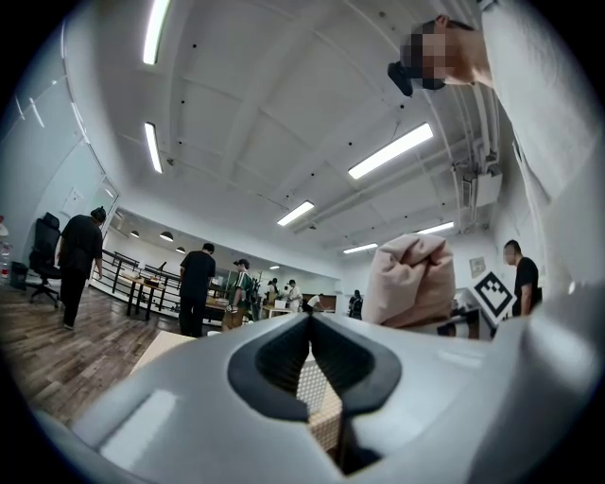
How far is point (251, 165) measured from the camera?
2843 millimetres

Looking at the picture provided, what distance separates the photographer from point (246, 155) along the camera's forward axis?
2600 millimetres

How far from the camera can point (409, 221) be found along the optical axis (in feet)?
11.228

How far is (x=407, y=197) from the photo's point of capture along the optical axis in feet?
9.068

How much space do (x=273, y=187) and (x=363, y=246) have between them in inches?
124.09

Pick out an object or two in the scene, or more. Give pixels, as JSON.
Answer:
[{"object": "cloth", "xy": [412, 280]}]

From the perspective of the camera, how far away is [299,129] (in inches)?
80.71

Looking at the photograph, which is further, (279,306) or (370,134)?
(279,306)

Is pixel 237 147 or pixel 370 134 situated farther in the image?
pixel 237 147

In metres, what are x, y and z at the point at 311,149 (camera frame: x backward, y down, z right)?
(-2.402, -1.714, 0.121)

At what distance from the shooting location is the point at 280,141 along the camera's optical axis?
2293mm

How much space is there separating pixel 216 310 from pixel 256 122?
4.451m

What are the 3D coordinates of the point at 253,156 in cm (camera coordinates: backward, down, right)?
(-262.1, -176.8, -106.6)

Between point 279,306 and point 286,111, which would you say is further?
point 279,306

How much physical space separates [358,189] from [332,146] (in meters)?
1.152

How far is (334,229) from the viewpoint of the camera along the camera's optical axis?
4483mm

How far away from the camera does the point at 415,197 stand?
2701mm

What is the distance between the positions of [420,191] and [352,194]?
1.549m
